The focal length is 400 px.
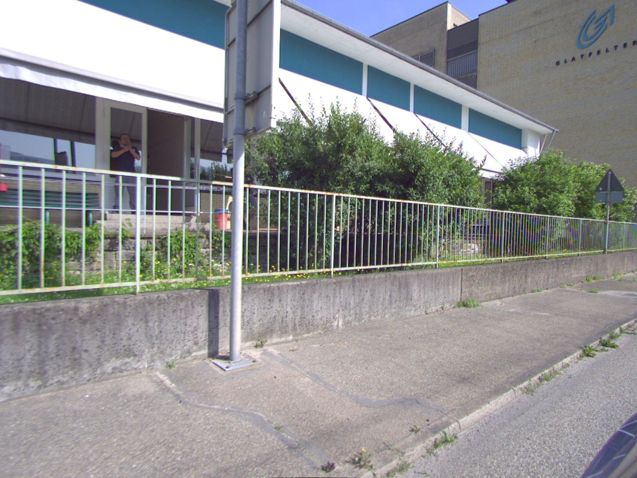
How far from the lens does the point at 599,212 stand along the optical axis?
577 inches

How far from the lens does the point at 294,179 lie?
276 inches

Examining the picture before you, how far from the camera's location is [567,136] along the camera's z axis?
90.3 ft

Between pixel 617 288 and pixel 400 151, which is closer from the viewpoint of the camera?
pixel 400 151

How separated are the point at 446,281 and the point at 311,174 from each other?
2.94 meters

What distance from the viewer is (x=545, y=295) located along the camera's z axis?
8.78m

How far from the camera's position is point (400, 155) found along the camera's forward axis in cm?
797

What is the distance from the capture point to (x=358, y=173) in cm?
663

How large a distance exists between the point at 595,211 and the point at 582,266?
4.52 m

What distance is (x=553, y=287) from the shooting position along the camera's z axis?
32.7ft

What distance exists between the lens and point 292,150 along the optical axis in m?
6.98

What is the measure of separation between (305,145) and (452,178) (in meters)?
3.82

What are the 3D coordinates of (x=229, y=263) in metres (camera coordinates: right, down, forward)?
(-1.62, 0.43, 7.14)

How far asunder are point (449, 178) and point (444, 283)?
9.81ft

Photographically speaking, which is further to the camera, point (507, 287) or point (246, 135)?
point (507, 287)

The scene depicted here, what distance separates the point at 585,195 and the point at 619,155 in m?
14.4

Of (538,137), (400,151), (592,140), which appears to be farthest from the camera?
(592,140)

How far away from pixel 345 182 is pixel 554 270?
633 cm

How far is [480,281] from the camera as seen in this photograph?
7609 mm

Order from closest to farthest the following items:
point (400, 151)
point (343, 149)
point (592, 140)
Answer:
point (343, 149) < point (400, 151) < point (592, 140)

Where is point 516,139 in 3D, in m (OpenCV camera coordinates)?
(11.14, -5.40, 22.36)

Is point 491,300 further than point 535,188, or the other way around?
point 535,188

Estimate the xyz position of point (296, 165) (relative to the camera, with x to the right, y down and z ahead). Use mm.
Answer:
(-395, -1252, 7029)
